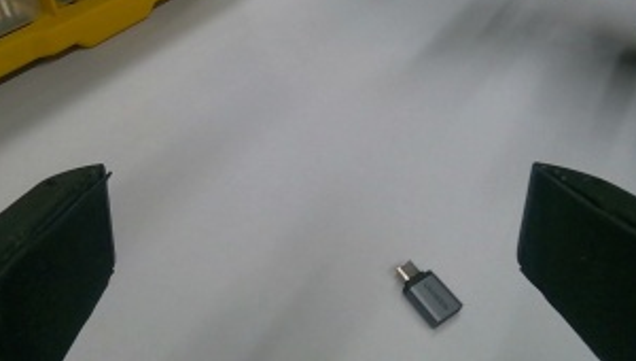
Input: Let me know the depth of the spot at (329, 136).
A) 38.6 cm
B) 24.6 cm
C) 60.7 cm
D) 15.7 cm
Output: B
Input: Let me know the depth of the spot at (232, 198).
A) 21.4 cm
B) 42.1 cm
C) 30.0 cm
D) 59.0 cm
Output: A
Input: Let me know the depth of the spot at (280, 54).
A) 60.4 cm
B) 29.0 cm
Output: B
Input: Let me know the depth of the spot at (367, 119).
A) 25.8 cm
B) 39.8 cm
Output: A
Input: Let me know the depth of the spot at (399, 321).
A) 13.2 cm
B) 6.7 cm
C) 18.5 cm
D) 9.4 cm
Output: C
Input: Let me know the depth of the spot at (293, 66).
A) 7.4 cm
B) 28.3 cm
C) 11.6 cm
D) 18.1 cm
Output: B
